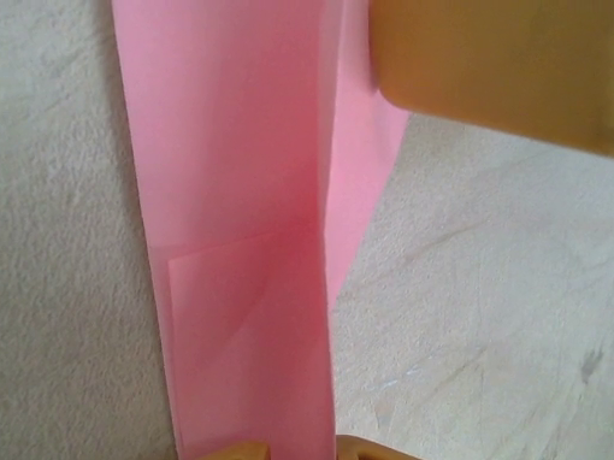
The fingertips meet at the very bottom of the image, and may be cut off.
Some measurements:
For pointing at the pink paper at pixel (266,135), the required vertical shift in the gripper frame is up.
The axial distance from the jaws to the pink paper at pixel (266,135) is 2 cm.
